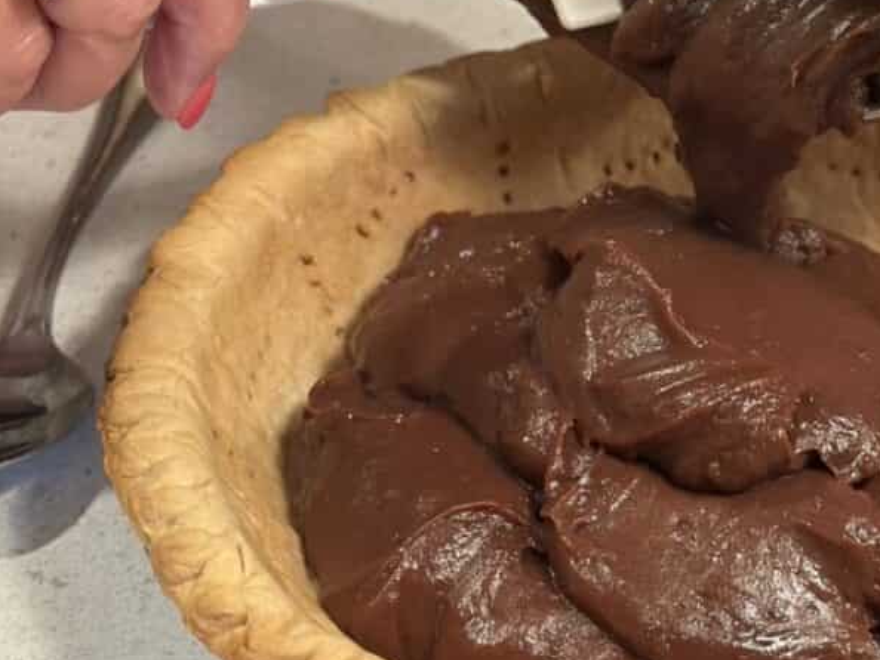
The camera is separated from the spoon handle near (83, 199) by 0.627 m.
